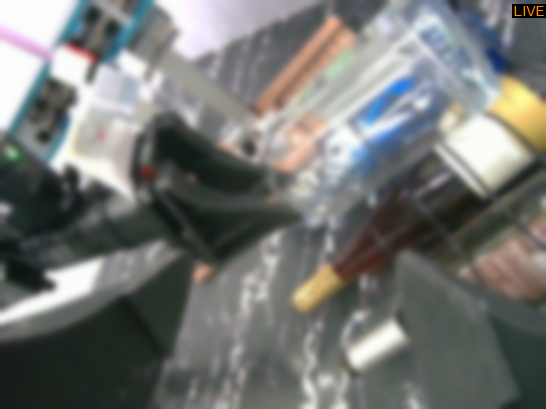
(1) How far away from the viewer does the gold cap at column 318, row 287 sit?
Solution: Approximately 15.6 inches
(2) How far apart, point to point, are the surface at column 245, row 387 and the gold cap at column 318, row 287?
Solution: Approximately 7.8 inches
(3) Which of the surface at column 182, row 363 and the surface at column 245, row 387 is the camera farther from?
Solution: The surface at column 182, row 363
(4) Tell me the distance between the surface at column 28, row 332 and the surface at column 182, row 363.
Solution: Approximately 23.2 inches
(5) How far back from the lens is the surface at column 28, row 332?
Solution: Approximately 2.7 inches
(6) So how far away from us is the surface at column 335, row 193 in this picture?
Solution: Approximately 9.7 inches
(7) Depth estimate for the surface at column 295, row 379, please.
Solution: Approximately 17.3 inches
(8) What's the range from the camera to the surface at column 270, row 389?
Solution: Approximately 18.1 inches
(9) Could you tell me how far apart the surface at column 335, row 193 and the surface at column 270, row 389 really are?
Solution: Approximately 12.7 inches
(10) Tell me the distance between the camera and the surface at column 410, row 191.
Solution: Approximately 12.8 inches
